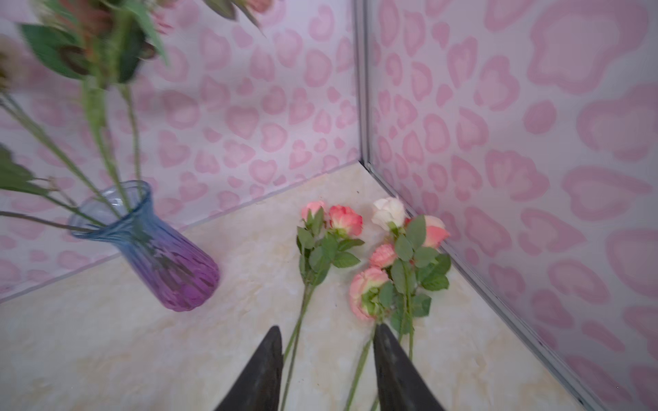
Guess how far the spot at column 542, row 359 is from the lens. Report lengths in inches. Approx. 12.5 in
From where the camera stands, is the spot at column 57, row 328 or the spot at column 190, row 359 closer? The spot at column 190, row 359
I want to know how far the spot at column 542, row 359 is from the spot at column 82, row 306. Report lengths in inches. Approx. 32.2 in
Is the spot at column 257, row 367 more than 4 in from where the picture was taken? No
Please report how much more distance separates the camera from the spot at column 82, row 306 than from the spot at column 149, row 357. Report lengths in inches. Approx. 3.5 in
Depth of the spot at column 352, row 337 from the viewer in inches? Approx. 14.2 in
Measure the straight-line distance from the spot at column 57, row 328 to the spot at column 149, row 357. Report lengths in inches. Approx. 9.3 in
